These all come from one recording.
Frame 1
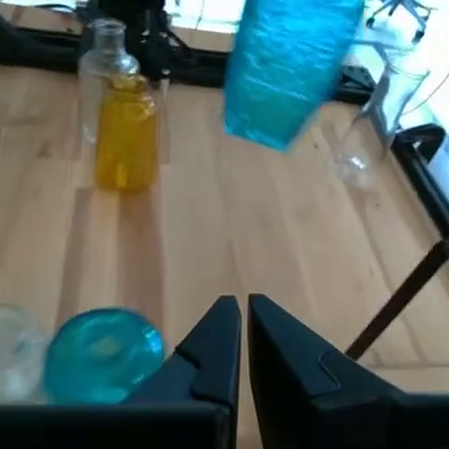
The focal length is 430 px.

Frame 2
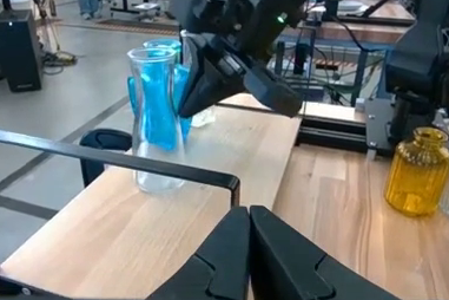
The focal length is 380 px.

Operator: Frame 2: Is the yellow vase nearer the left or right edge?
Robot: right
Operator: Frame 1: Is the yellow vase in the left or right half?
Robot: left
